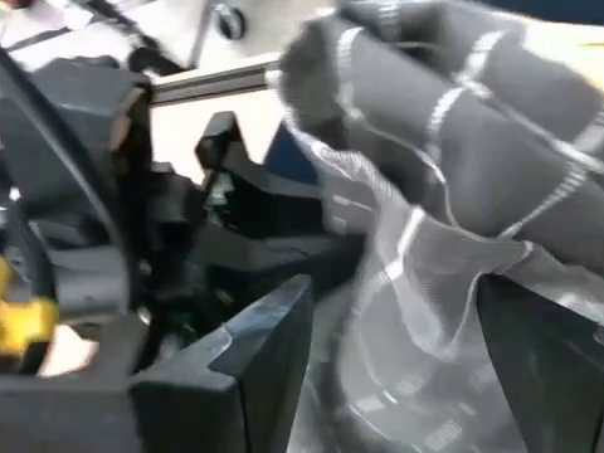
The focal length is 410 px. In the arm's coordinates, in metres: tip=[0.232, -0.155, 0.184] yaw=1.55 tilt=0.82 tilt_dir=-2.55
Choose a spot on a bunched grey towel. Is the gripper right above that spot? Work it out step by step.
Bunched grey towel: pixel (487, 164)
Spot straight below the gripper: (414, 298)
Error right in the image ≈ 0.027 m
Error up in the image ≈ 0.030 m
Image right, in the arm's axes = (cos(yaw), sin(yaw)) = (cos(1.55), sin(1.55)) = (0.021, 1.000)
Image up, in the arm's axes = (-sin(yaw), cos(yaw)) = (-1.000, 0.021)
Move = error right × image right + error up × image up = 0.027 × (0.021, 1.000) + 0.030 × (-1.000, 0.021) = (-0.029, 0.028) m
New position = tip + move = (0.232, -0.155) + (-0.029, 0.028) = (0.203, -0.127) m
Distance to move = √((-0.029)² + 0.028²) = 0.040 m
Lined up (within 0.02 m)? 0.040 ≥ 0.02, so no
